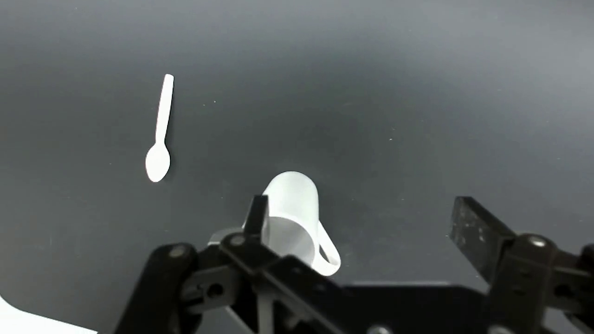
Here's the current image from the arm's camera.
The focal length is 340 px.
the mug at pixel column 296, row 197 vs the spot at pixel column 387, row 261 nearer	The mug at pixel column 296, row 197.
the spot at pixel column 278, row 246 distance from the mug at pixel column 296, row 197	65 mm.
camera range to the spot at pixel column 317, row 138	440 mm.
